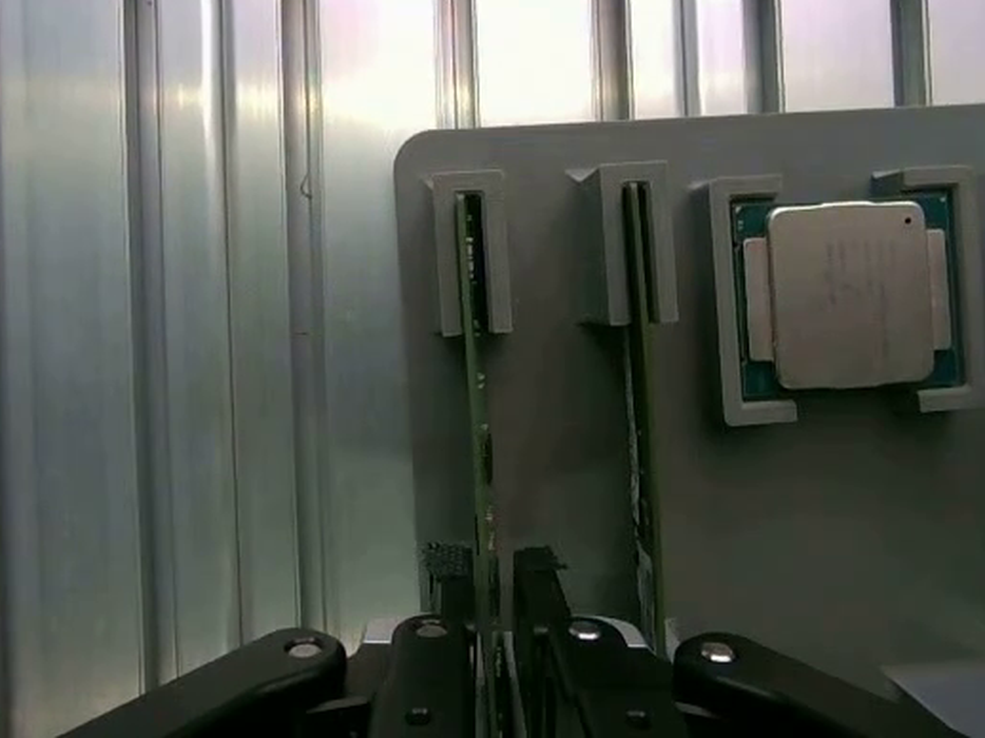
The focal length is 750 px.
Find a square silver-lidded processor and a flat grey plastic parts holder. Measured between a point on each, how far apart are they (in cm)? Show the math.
Square silver-lidded processor: pixel (849, 291), depth: about 17.2 cm
Flat grey plastic parts holder: pixel (558, 398), depth: about 18.3 cm
Gap in the image plane: about 7.1 cm
Depth gap = 18.3 - 17.2 = 1.1 cm
Straight-line distance = sqrt(gap in the image plane^2 + depth gap^2) = sqrt(7.1^2 + 1.1^2) = 7.2 cm
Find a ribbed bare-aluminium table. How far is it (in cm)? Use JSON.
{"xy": [80, 303], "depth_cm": 18.6}
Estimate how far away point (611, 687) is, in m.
0.092
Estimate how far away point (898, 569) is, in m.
0.187
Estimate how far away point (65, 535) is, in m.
0.185
